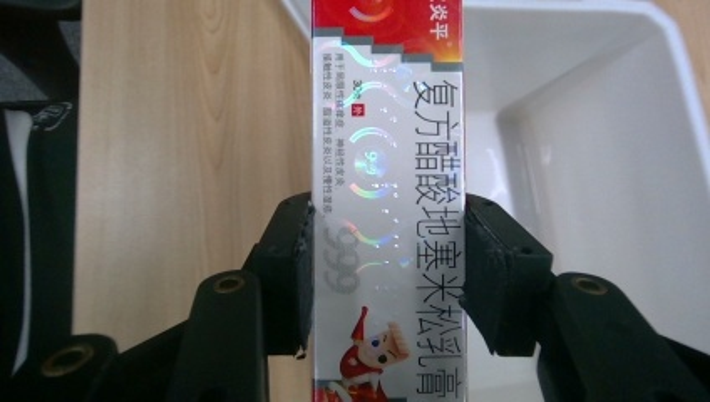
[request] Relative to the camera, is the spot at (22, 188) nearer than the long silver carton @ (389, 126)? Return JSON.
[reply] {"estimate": false}
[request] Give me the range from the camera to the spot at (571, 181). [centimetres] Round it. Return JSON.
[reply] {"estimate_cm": 27}
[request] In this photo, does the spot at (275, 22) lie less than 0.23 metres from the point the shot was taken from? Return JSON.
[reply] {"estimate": false}
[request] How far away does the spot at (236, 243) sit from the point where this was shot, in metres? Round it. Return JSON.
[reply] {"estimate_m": 0.27}
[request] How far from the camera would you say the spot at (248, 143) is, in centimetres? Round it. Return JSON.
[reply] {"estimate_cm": 28}
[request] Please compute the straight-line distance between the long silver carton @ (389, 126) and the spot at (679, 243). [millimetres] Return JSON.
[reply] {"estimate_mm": 210}
